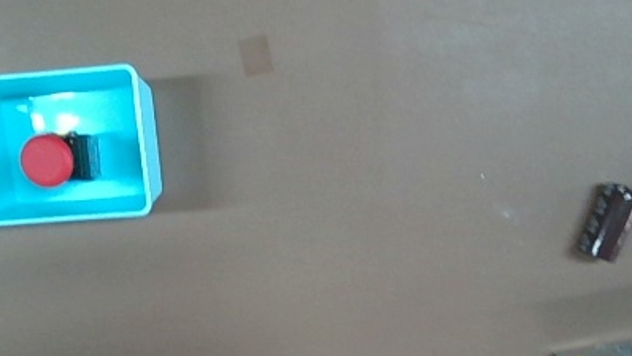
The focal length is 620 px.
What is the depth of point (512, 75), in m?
0.493
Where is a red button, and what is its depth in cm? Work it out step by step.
Position in the image: (46, 159)
Edges: (21, 161), (73, 161)
Size in pixels = 73 - 21 = 52 px
Real size ~ 3.8 cm
Depth = focal length * real size / size in pixels = 620 * 3.8 / 52 = 45.3 cm
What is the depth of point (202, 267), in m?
0.538
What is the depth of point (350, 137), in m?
0.509
